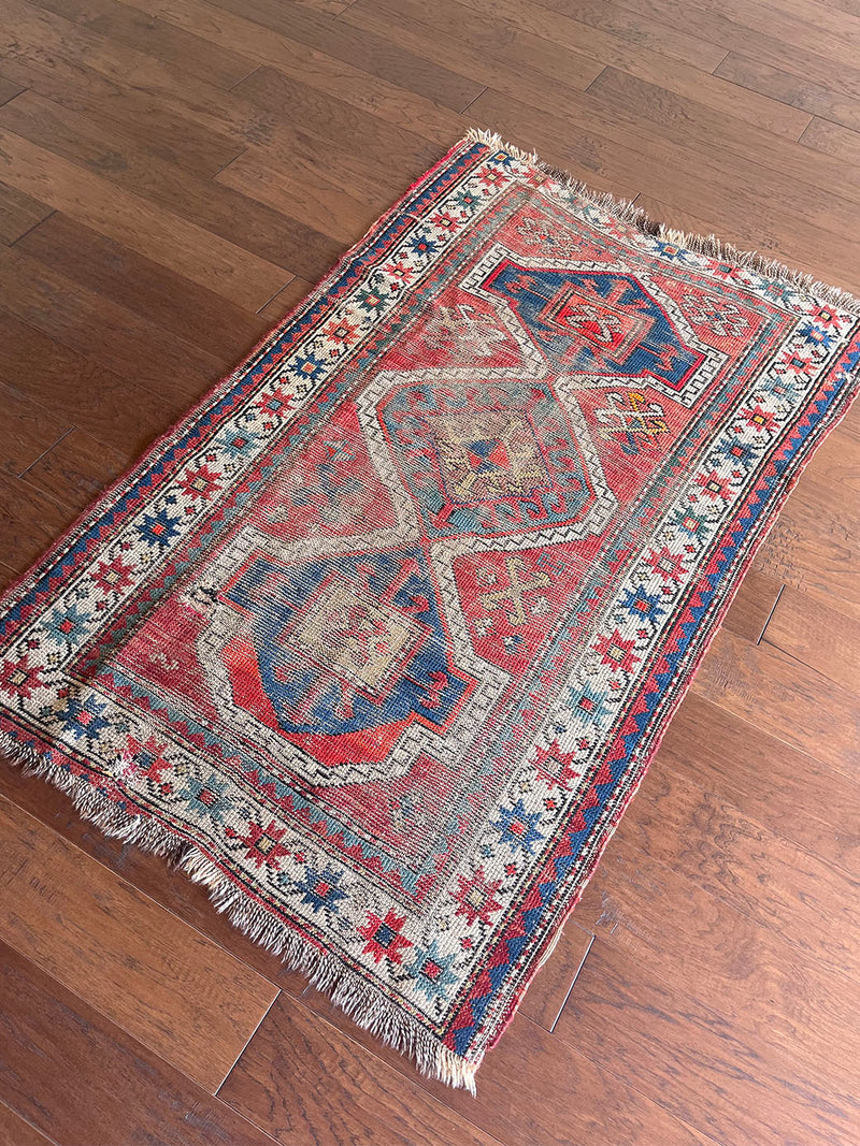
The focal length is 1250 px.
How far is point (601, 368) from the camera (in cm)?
234.6
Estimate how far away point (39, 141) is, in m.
2.601
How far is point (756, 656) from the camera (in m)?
2.079
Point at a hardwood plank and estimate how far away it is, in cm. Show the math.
Pixel: (146, 288)
Edges: (31, 231), (254, 343)
Span in the image = sqrt((254 - 31)^2 + (343 - 231)^2) = 250 px
True span ≈ 48.0 cm
Distance from the camera = focal length * true span / span in the image = 1250 * 48.0 / 250 = 240.0 cm
